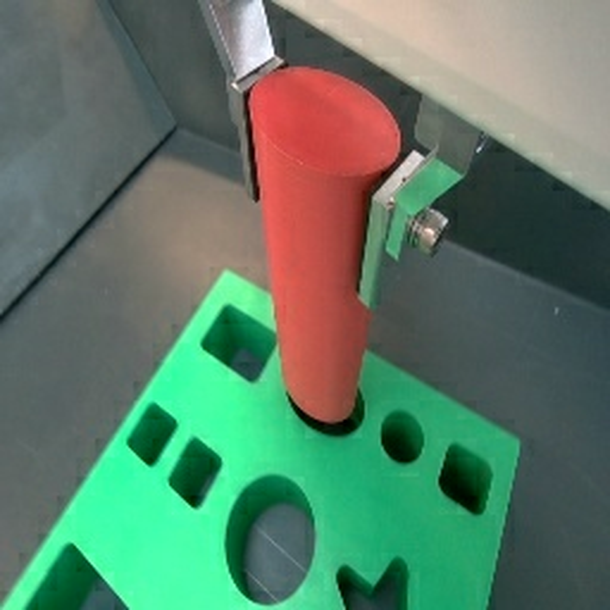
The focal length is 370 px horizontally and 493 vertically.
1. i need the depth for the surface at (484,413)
approx. 0.286 metres
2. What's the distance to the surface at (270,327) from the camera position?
approx. 0.281 metres
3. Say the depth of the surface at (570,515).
approx. 0.249 metres
